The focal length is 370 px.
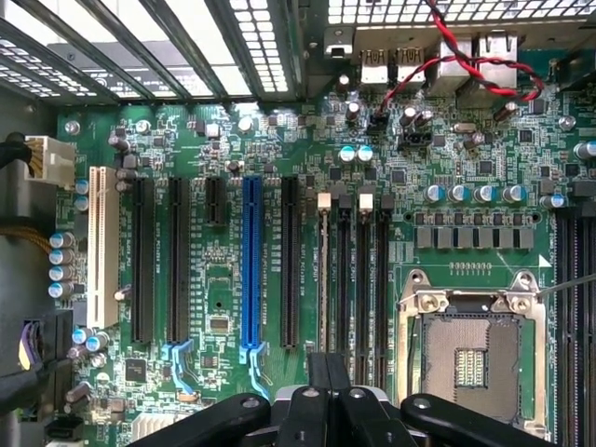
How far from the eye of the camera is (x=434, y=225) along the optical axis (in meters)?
0.195

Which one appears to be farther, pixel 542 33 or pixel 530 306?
pixel 530 306

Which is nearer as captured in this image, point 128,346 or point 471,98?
point 471,98

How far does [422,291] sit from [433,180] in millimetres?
60

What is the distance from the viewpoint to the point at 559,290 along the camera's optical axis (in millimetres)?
174

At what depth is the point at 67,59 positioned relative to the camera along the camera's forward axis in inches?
6.17

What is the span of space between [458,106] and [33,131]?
0.760ft

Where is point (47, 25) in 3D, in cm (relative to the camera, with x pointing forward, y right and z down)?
(13.0, -8.9, -7.2)

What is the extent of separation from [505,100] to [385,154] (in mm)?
65

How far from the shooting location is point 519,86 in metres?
0.192

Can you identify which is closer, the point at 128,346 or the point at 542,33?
the point at 542,33

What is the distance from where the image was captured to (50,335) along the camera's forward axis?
19.1cm

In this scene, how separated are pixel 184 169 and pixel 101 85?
5.8 cm

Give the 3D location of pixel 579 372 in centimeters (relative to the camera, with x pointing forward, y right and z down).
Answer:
(18.8, 14.6, 7.5)

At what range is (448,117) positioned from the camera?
0.642 ft

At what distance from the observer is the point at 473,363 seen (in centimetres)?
19.2

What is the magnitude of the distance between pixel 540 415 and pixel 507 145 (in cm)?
14.3

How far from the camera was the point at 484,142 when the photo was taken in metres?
0.193

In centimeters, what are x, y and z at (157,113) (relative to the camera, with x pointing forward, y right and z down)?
(20.6, -7.9, -6.5)

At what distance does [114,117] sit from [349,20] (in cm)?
13.9

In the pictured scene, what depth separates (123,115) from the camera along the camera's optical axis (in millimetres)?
207
